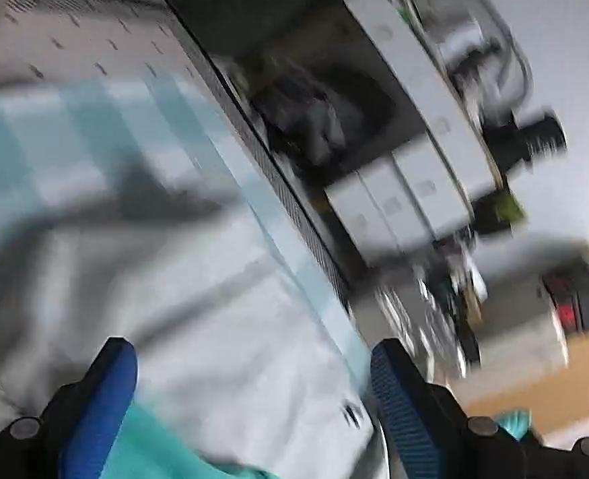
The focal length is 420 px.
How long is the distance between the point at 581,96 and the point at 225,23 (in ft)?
5.353

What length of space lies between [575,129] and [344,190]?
1189mm

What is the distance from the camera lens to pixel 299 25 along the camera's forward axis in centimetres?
150.1

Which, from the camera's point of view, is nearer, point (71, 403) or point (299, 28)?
point (71, 403)

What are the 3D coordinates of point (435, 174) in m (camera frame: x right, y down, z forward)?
(0.520, -0.236, 1.448)

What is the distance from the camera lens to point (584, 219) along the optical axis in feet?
5.560

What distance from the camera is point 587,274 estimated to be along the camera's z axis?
4.847 ft

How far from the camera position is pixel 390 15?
1.273 metres

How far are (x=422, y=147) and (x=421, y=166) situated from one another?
7.0 cm

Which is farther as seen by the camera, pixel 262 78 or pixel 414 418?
pixel 262 78

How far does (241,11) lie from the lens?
4.626ft

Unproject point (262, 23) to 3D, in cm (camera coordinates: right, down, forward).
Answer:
(-10.6, -81.1, 141.2)

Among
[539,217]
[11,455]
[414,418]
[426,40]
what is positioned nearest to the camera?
[11,455]

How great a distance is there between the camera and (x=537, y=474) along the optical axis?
2.66 inches

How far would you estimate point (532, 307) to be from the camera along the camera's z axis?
152.9cm

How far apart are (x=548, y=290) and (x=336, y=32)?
1.406 meters

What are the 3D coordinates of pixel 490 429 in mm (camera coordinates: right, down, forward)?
(44, 41, 77)

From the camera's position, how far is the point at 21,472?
0.184 feet

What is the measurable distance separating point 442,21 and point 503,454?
1.554m

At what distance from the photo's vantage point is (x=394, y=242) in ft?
5.242

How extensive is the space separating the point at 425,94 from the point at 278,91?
0.592 metres

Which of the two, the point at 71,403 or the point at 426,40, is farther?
the point at 426,40

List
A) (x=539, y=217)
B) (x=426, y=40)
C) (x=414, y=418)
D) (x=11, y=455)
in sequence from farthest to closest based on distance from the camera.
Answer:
1. (x=539, y=217)
2. (x=426, y=40)
3. (x=414, y=418)
4. (x=11, y=455)
